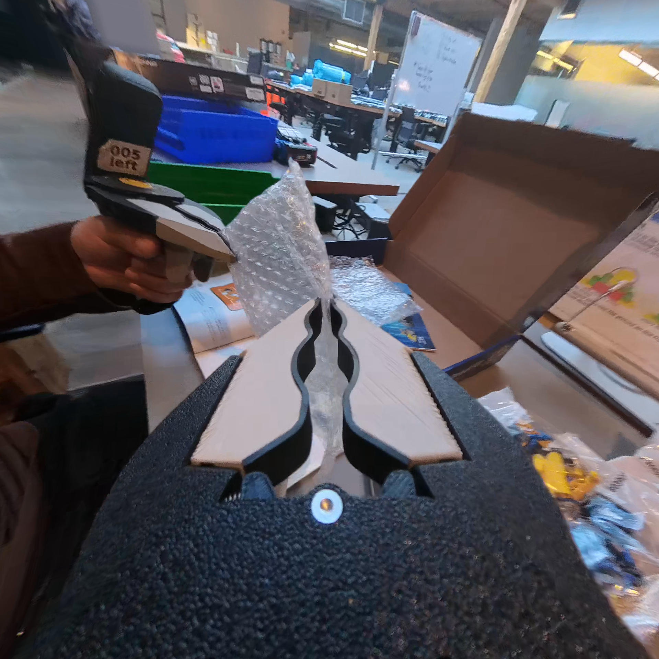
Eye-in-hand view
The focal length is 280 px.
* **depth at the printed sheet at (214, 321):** 36cm
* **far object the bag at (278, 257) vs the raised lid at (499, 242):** the raised lid
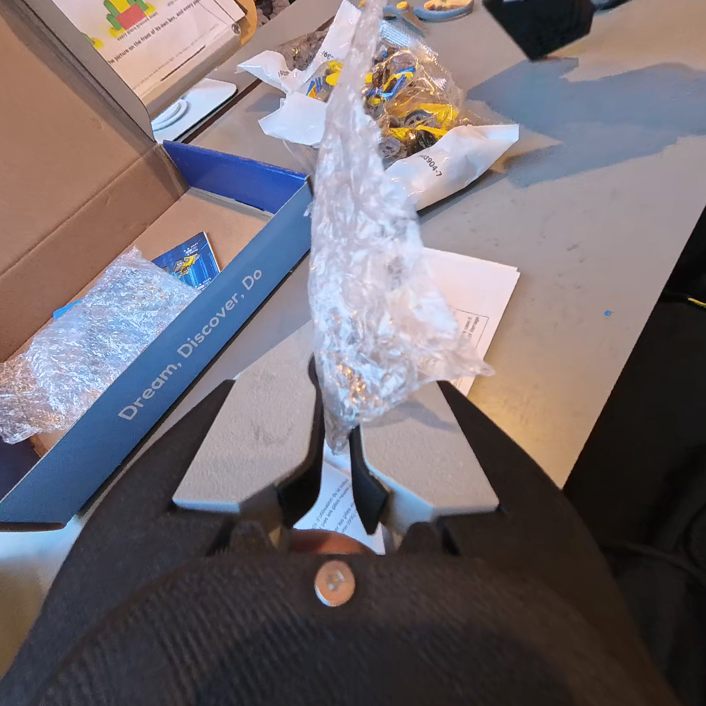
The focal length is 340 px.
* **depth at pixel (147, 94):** 39cm
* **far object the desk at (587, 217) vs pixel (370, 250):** the desk at (587, 217)
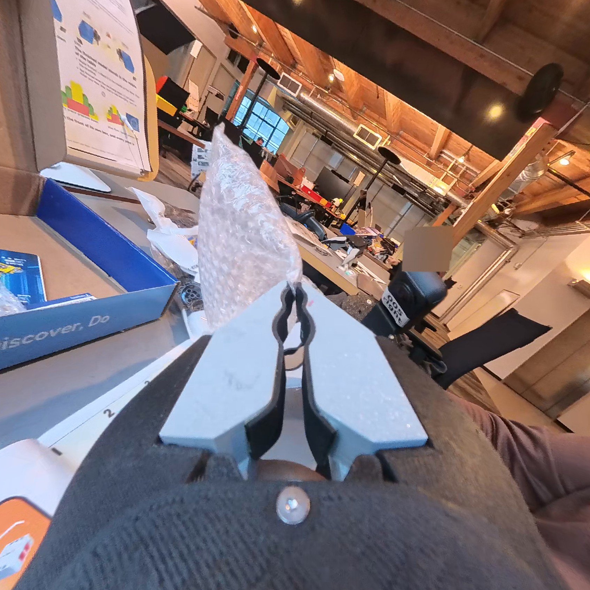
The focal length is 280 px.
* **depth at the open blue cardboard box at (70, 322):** 23cm
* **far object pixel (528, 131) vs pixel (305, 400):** pixel (528, 131)
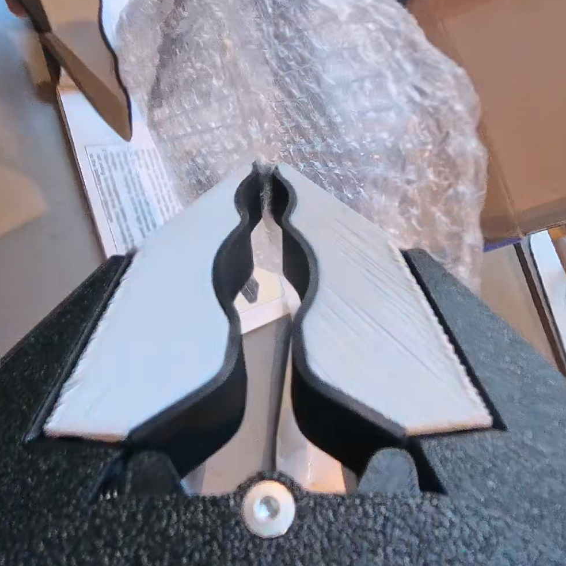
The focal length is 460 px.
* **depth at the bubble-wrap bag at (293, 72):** 13cm
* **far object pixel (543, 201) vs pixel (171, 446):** pixel (543, 201)
